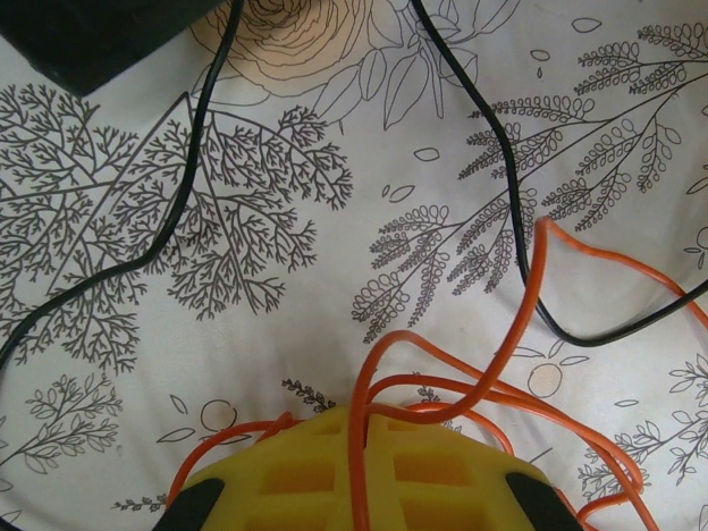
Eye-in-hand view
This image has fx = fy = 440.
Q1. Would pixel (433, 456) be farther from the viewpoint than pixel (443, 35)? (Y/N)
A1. N

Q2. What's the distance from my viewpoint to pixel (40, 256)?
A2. 8.9 cm

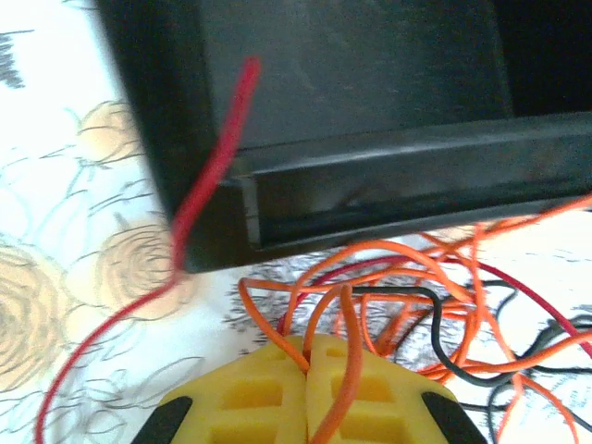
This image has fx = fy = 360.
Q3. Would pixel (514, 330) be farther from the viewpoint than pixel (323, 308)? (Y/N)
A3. Y

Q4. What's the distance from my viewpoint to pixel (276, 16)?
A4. 11.0 cm

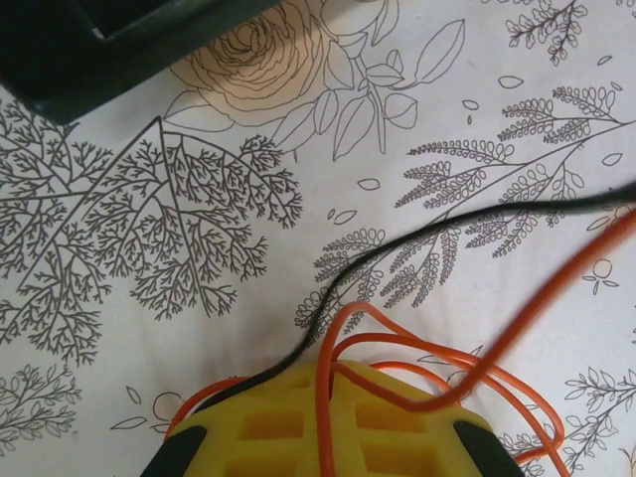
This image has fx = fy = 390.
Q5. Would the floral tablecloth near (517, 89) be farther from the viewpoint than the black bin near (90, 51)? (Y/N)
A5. Y

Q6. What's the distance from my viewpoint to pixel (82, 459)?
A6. 8.8 cm

